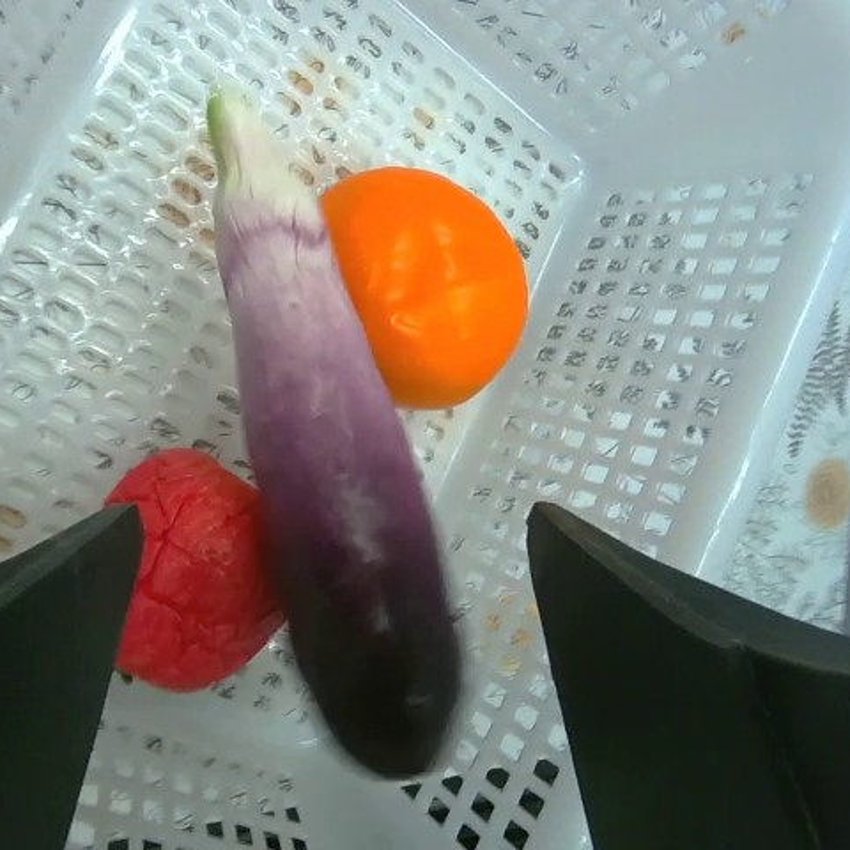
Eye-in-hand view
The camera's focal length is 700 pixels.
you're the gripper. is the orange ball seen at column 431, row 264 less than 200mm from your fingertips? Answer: Yes.
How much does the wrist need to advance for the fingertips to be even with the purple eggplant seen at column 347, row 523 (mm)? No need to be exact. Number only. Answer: 6
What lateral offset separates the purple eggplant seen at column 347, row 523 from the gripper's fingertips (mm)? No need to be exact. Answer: 3 right
